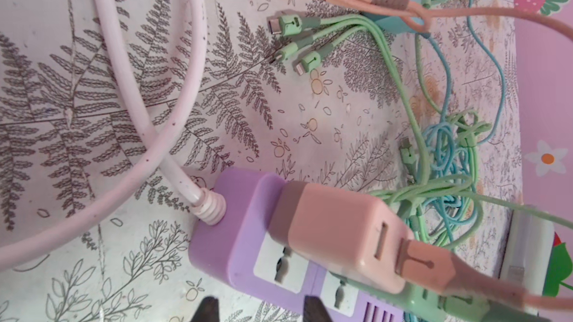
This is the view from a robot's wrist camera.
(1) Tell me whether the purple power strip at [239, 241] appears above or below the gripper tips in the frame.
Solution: above
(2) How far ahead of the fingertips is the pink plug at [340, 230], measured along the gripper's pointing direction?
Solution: 2.7 centimeters
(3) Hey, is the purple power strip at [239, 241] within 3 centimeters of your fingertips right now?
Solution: no
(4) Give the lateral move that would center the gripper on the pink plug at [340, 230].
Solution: 2.9 centimeters to the right
